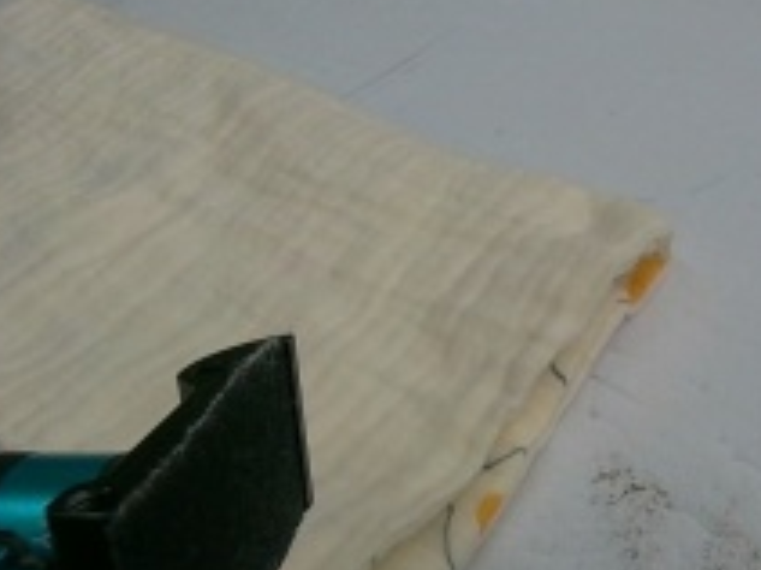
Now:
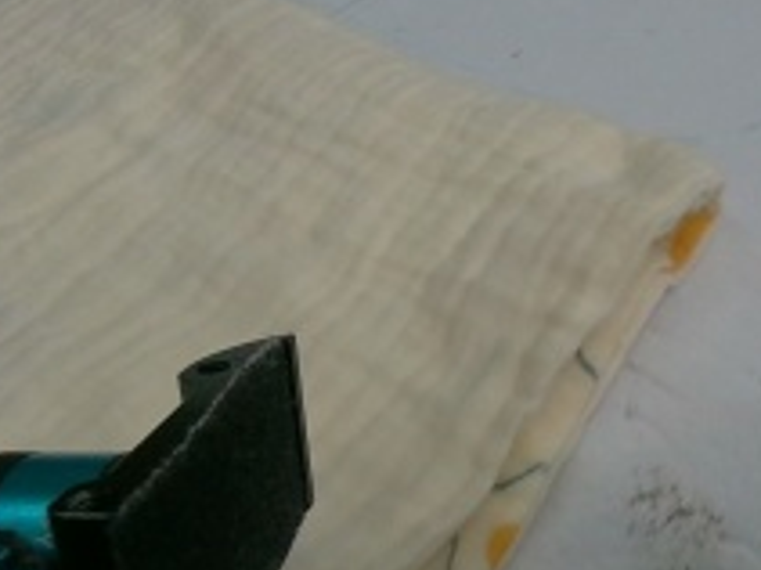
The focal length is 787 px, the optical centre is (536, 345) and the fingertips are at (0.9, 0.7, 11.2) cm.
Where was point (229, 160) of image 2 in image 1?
[260, 215]
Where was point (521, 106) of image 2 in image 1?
[507, 173]
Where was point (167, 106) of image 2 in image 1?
[207, 171]
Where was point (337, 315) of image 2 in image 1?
[353, 335]
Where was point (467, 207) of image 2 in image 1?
[463, 252]
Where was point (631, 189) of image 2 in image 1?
[597, 237]
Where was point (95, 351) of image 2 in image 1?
[152, 365]
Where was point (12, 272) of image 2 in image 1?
[77, 304]
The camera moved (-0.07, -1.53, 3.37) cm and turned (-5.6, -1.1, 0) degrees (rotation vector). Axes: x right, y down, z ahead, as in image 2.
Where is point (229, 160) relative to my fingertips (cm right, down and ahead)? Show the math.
Match in image 1: (260, 215)
Lens distortion: small
Without the rotation = (260, 215) rotated by (5.6, 1.1, 0) degrees = (271, 136)
Parallax in x = 271 - 229 = 42 px
Pixels from centre = 271 - 536 = -265 px
Depth = (focal length * move right - pixels from centre * move ahead) / parallax = (787 * (-0.07) - (-265) * 3.37) / 42 = (-55.09 - (-893.05)) / 42 = 837.96 / 42 = 20.0 cm
Right of the camera = (x - centre x) * depth / focal length = (229 - 536) * 20.0 / 787 = -7.8 cm
Down from the camera = (y - centre y) * depth / focal length = (160 - 345) * 20.0 / 787 = -4.7 cm
From the fingertips = (right, down, depth) - fingertips = (-7.8, -4.7, 20.0) - (0.9, 0.7, 11.2) = (-8.7, -5.4, 8.8) cm
Between the fingers? no
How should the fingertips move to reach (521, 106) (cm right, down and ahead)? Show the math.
Match in image 1: (507, 173)
Lens distortion: small
Without the rotation = (507, 173) rotated by (5.6, 1.1, 0) degrees = (522, 90)
Parallax in y = 90 - 106 = -16 px
Pixels from centre = 90 - 345 = -255 px
Depth = (focal length * move down - pixels from centre * move ahead) / parallax = (787 * (-1.53) - (-255) * 3.37) / (-16) = (-1204.11 - (-859.35)) / (-16) = -344.76 / (-16) = 21.5 cm
Right of the camera = (x - centre x) * depth / focal length = (521 - 536) * 21.5 / 787 = -0.4 cm
Down from the camera = (y - centre y) * depth / focal length = (106 - 345) * 21.5 / 787 = -6.5 cm
From the fingertips = (right, down, depth) - fingertips = (-0.4, -6.5, 21.5) - (0.9, 0.7, 11.2) = (-1.3, -7.2, 10.3) cm
Between the fingers? no
